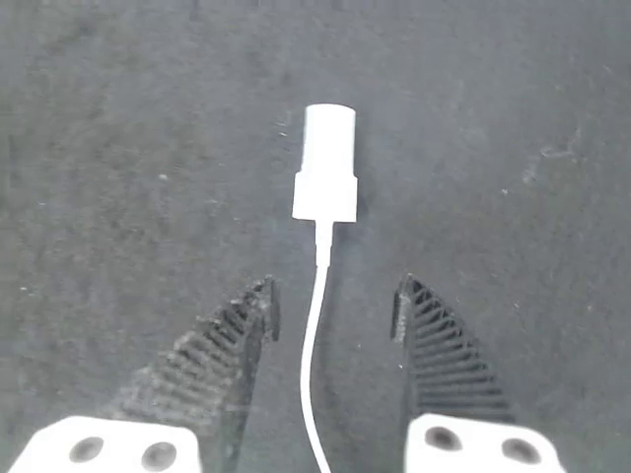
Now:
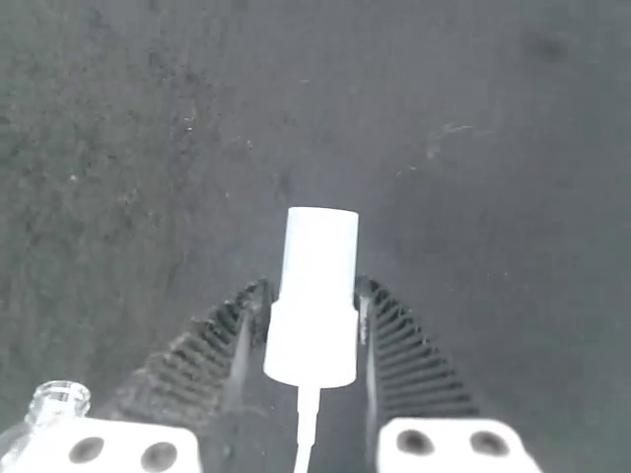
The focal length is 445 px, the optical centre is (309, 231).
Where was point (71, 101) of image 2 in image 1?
[167, 95]
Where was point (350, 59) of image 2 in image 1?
[456, 69]
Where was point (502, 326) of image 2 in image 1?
[582, 358]
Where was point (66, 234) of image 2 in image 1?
[152, 231]
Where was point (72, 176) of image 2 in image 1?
[162, 174]
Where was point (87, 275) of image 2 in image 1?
[169, 274]
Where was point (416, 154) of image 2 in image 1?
[515, 174]
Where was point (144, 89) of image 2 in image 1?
[241, 88]
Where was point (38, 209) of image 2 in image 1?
[126, 204]
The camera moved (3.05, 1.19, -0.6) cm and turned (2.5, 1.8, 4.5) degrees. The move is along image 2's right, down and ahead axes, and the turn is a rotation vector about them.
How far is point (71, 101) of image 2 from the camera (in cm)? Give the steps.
Same point in image 1: (167, 95)
Lens distortion: small
With the camera's turn undone = (167, 95) rotated by (-2.5, -1.8, -4.5) degrees = (144, 127)
Disparity in x = 144 - 71 = 73 px
Pixels from centre = 144 - 309 = -165 px
Depth = (focal length × move right - pixels from centre × move ahead) / disparity = (445 × 3.05 - (-165) × (-0.6)) / 73 = (1357.25 - 99) / 73 = 1258.25 / 73 = 17.2 cm
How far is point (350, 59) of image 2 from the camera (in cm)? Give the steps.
Same point in image 1: (456, 69)
Lens distortion: small
With the camera's turn undone = (456, 69) rotated by (-2.5, -1.8, -4.5) degrees = (427, 82)
Disparity in x = 427 - 350 = 77 px
Pixels from centre = 427 - 309 = 118 px
Depth = (focal length × move right - pixels from centre × move ahead) / disparity = (445 × 3.05 - 118 × (-0.6)) / 77 = (1357.25 - (-70.8)) / 77 = 1428.05 / 77 = 18.5 cm
